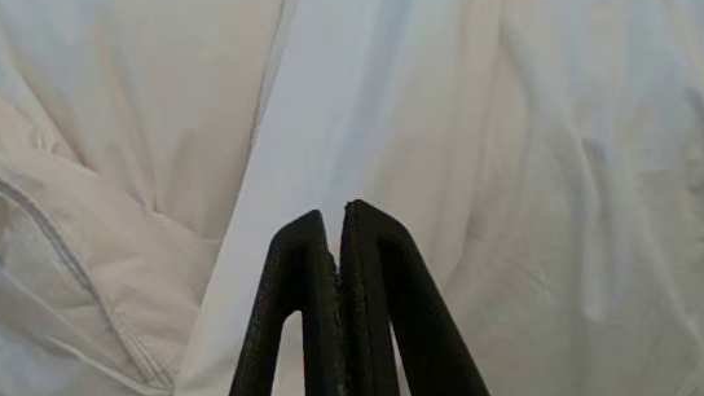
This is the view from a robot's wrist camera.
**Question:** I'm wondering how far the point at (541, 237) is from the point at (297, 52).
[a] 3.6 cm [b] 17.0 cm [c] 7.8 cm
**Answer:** b

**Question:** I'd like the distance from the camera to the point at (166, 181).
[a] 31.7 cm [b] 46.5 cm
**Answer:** b

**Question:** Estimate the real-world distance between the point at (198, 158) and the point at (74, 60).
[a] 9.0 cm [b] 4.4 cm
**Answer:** a

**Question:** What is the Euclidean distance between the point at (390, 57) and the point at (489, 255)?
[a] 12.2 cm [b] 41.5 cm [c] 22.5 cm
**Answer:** a

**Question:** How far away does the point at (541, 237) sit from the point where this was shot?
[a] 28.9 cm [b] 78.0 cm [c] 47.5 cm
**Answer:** c

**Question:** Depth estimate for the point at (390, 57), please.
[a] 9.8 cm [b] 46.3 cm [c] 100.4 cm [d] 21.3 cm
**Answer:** b

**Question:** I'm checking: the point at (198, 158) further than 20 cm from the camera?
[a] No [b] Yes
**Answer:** b

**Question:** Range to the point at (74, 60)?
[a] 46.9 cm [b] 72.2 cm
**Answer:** a

